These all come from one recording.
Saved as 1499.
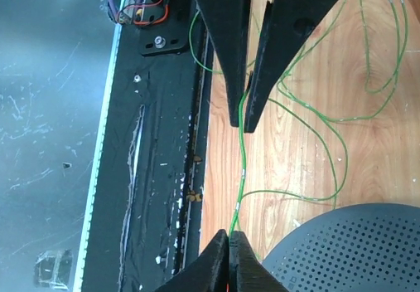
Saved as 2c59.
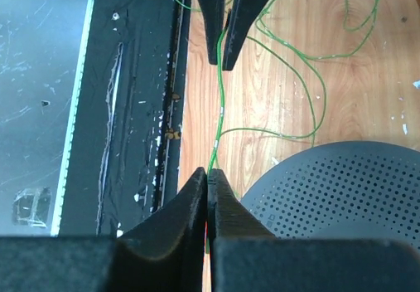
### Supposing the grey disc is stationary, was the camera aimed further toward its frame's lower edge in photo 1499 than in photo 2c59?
no

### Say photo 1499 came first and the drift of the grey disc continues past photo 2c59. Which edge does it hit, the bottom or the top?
the top

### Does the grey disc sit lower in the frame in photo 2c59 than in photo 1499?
no

